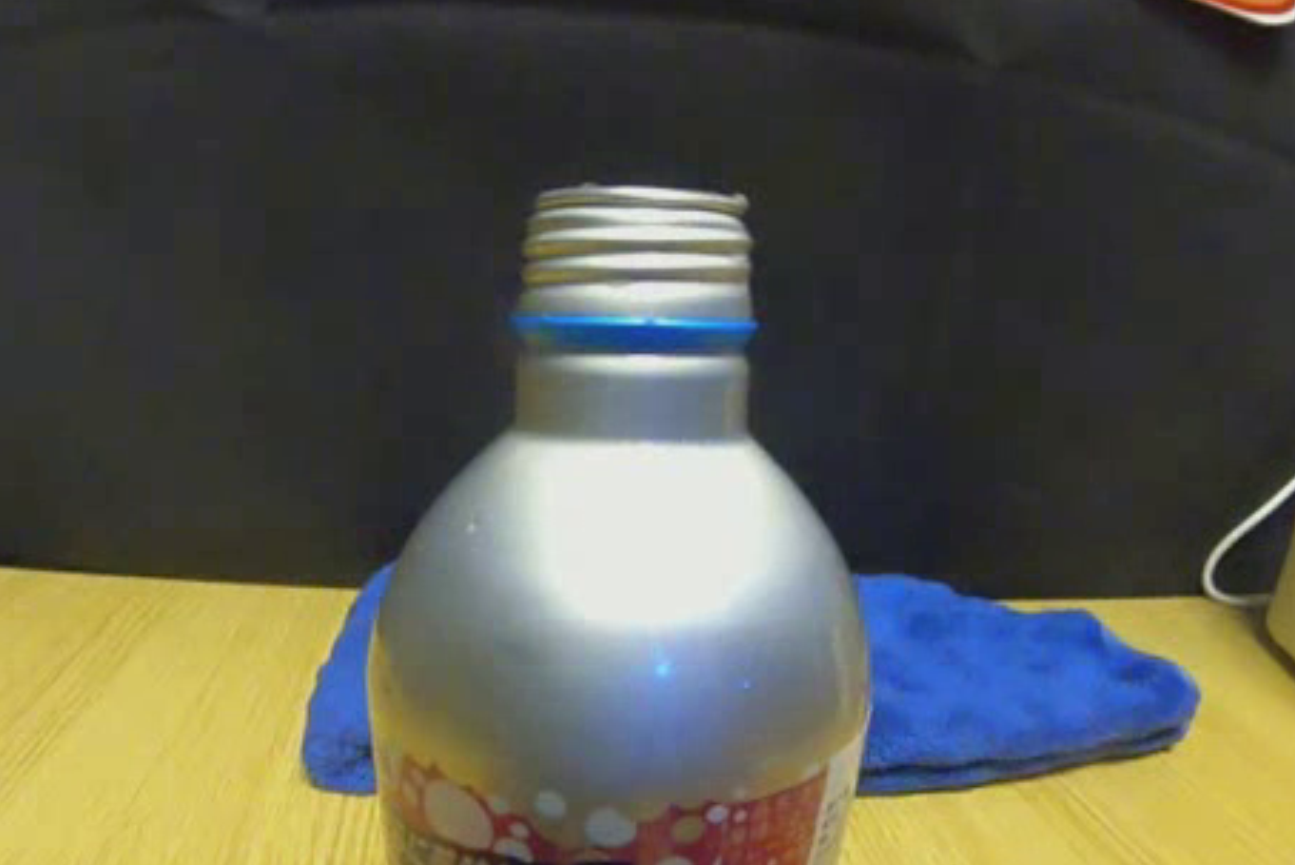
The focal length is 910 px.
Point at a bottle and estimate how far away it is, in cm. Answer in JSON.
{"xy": [617, 638], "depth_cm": 9.0}
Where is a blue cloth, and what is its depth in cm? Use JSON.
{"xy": [1022, 695], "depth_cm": 30.9}
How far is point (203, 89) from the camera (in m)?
0.32
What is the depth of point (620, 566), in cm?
9.2
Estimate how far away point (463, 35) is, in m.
0.32
